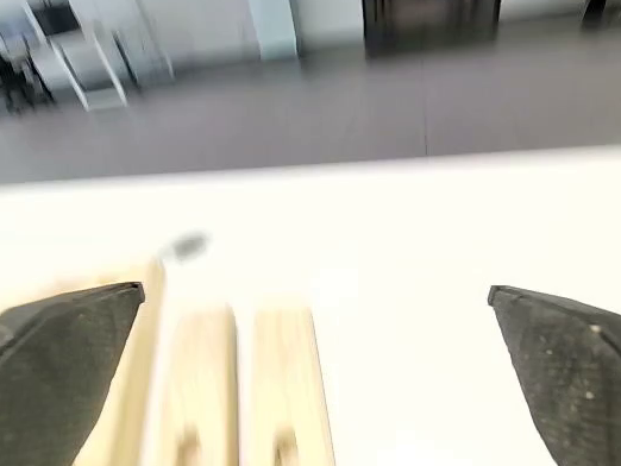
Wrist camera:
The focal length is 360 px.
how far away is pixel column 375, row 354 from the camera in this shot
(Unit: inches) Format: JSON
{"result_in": 8.1}
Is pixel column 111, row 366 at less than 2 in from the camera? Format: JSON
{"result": false}
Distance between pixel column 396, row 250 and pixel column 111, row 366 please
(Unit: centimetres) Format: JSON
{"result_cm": 22.4}
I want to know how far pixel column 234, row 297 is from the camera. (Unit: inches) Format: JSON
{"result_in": 10.3}
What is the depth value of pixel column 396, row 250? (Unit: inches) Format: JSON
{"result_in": 10.8}
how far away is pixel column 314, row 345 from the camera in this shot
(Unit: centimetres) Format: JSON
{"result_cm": 21.5}
